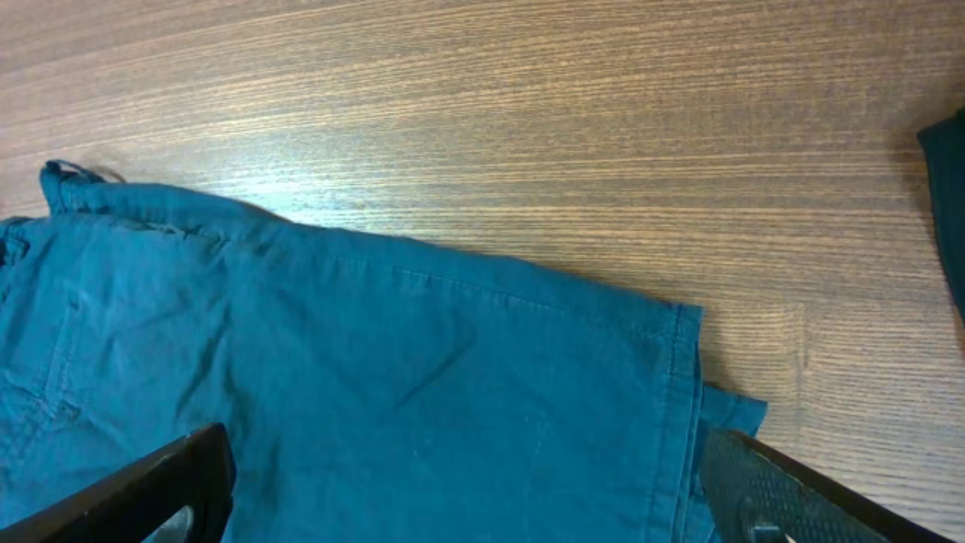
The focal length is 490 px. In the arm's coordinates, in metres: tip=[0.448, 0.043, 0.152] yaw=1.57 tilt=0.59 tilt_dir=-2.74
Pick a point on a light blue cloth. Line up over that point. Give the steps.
Light blue cloth: at (450, 391)
Spot straight below the gripper: (556, 373)
Gap right in the image ~ -0.055 m
Gap up in the image ~ -0.011 m
Image right, in the arm's axes = (cos(yaw), sin(yaw)) = (cos(1.57), sin(1.57)) = (0.001, 1.000)
Image up, in the arm's axes = (-sin(yaw), cos(yaw)) = (-1.000, 0.001)
Move = gap right * image right + gap up * image up = -0.055 * (0.001, 1.000) + (-0.011) * (-1.000, 0.001) = (0.011, -0.055) m
Goal = tip + move = (0.448, 0.043) + (0.011, -0.055) = (0.459, -0.012) m
Length of the move = sqrt(0.011**2 + (-0.055)**2) = 0.056 m
Lined up before moving (within 0.02 m)? 0.056 >= 0.02, so no
